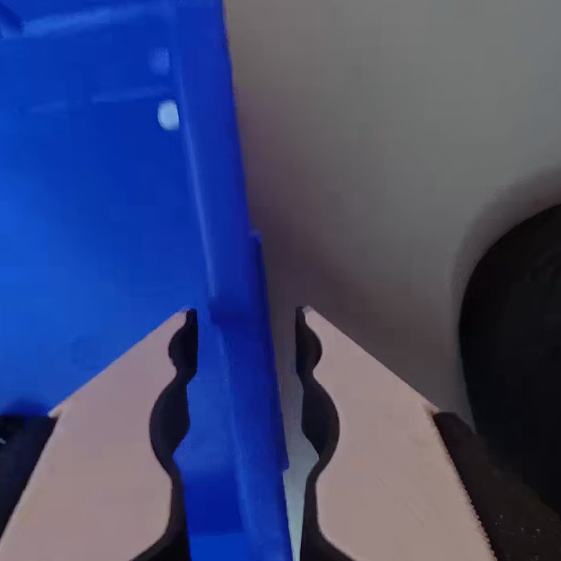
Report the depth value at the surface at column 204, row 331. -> about 19.6 centimetres
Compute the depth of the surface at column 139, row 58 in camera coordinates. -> about 16.8 centimetres
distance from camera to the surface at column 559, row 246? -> about 19.1 centimetres
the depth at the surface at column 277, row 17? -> about 19.4 centimetres
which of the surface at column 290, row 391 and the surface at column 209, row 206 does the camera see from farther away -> the surface at column 290, row 391
